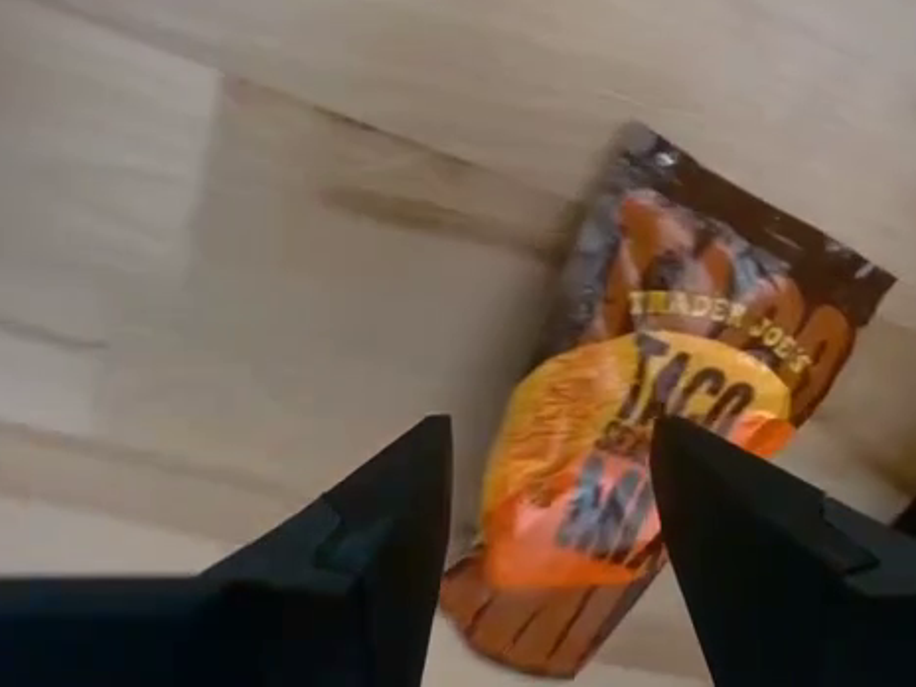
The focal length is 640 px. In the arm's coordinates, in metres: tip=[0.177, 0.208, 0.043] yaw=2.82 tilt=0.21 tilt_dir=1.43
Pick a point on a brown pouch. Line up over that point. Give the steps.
Brown pouch: pixel (715, 305)
Spot straight below the gripper: (543, 312)
Offset right in the image ~ 0.039 m
Offset up in the image ~ 0.001 m
Image right, in the arm's axes = (cos(yaw), sin(yaw)) = (cos(2.82), sin(2.82)) = (-0.949, 0.316)
Image up, in the arm's axes = (-sin(yaw), cos(yaw)) = (-0.316, -0.949)
Move = offset right * image right + offset up * image up = 0.039 * (-0.949, 0.316) + 0.001 * (-0.316, -0.949) = (-0.037, 0.011) m
Target = tip + move = (0.177, 0.208) + (-0.037, 0.011) = (0.140, 0.219) m
Distance to move = sqrt((-0.037)**2 + 0.011**2) = 0.039 m
Lined up to begin with (within 0.02 m)? 0.039 >= 0.02, so no
